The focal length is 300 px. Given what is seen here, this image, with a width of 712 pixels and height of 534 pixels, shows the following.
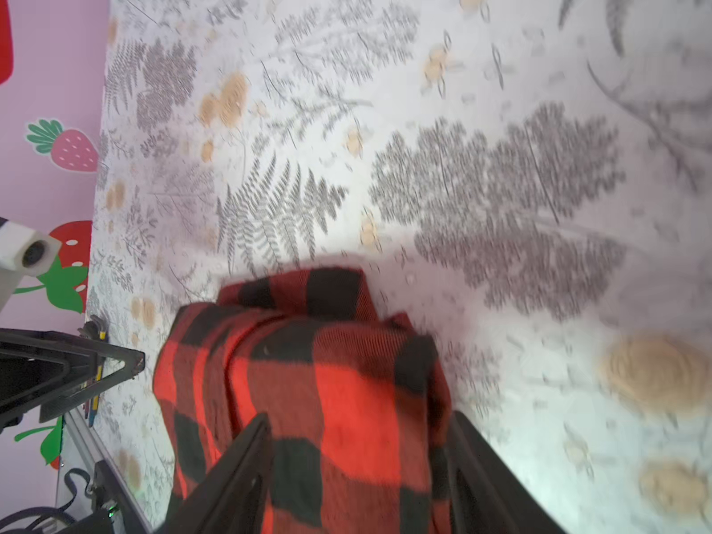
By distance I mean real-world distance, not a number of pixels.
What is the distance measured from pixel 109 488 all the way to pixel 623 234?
1.937ft

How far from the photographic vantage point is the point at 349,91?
0.649 ft

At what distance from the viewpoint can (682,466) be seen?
0.361 ft

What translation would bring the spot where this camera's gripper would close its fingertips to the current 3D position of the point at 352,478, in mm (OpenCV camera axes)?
(-1, 34, 32)

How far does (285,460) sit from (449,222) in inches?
5.49

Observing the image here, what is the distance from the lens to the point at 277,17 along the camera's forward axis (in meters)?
0.239

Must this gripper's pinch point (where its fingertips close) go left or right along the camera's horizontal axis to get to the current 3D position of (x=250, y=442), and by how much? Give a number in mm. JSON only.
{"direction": "left", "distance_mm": 28}

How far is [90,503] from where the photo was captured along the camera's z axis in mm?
403

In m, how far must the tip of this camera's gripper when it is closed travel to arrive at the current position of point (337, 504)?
0.062

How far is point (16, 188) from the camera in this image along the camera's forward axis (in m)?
0.472

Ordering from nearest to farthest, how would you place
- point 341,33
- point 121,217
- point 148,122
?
point 341,33, point 148,122, point 121,217

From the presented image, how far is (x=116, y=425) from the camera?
439 mm

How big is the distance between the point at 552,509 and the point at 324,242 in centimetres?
17.8

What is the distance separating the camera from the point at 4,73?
434 mm

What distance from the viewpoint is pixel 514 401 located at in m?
0.142

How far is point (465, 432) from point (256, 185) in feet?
0.761

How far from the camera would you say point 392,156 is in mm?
179

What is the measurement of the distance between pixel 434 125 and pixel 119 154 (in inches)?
18.88

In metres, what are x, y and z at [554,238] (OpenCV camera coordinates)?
(0.089, -0.012, 0.133)

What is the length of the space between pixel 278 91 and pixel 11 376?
0.260 meters

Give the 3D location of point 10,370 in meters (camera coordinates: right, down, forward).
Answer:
(-0.225, 0.063, 0.199)

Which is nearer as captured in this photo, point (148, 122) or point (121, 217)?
point (148, 122)

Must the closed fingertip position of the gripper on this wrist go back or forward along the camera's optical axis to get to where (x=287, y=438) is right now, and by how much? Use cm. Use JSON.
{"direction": "forward", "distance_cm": 5.0}

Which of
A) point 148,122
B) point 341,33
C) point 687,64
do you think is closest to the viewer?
point 687,64

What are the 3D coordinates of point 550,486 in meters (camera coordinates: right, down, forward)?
(0.087, 0.091, 0.134)

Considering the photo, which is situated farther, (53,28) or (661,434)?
(53,28)

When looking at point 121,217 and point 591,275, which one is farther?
point 121,217
